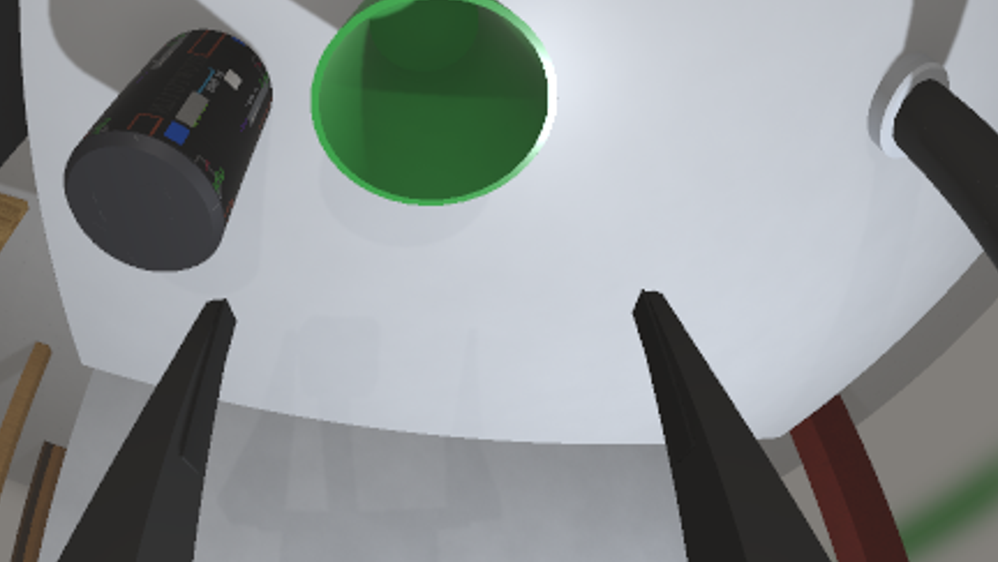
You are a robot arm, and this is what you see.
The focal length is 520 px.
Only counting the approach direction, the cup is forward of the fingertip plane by 0.162 m.
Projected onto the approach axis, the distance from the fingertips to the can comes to 0.074 m.
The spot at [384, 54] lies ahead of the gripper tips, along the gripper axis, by 0.180 m.
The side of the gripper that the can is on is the left.
